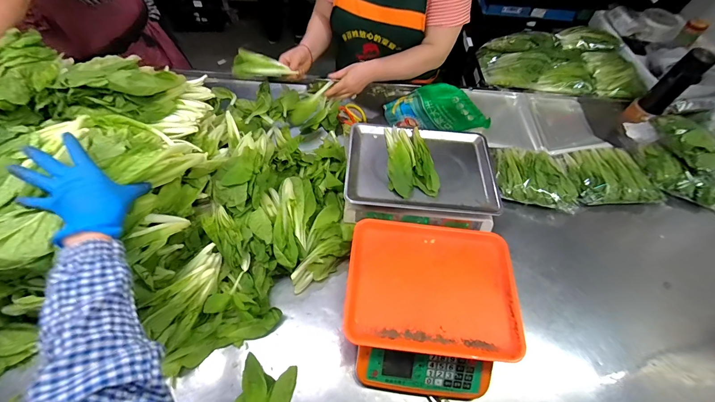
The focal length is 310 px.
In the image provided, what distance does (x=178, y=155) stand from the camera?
0.550 metres

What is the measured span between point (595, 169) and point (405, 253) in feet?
1.912

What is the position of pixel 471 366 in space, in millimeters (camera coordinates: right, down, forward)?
(194, 281, 530)

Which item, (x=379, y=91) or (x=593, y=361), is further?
(x=379, y=91)

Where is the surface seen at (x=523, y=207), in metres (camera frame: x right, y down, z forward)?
(0.428, 0.016, 0.806)

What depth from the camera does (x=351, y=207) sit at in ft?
2.248

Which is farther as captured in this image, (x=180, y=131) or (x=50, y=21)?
(x=50, y=21)

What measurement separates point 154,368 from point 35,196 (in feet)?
1.062

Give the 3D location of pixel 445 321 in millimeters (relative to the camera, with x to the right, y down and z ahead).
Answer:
(151, 207, 535)

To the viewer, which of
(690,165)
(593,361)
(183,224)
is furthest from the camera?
(690,165)

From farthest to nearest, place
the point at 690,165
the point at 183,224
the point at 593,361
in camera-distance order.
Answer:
the point at 690,165 > the point at 593,361 > the point at 183,224

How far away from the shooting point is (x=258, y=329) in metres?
0.599

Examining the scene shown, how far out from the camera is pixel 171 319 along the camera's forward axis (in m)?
0.531

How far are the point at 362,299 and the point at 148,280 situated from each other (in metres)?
0.333

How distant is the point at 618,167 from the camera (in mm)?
788

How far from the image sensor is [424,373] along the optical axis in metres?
0.537

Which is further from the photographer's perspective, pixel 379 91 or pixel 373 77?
pixel 379 91

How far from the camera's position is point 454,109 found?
0.980 meters

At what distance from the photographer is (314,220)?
2.361 feet

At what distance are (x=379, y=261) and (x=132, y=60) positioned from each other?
668mm

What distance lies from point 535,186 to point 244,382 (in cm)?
76.8

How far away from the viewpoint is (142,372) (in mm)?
292
